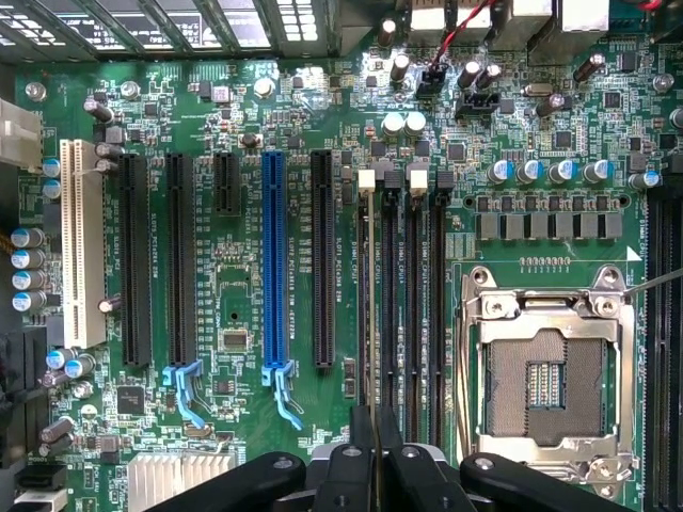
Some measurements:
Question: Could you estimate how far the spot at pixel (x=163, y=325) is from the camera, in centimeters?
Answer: 18.5 centimeters

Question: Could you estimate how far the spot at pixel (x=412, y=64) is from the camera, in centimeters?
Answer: 18.0 centimeters

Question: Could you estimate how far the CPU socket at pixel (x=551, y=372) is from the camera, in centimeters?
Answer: 18.1 centimeters

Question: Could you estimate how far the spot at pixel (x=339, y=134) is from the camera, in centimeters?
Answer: 18.2 centimeters

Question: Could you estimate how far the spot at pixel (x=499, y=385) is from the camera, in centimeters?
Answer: 18.1 centimeters

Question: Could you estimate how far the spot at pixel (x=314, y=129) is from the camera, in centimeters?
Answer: 18.3 centimeters

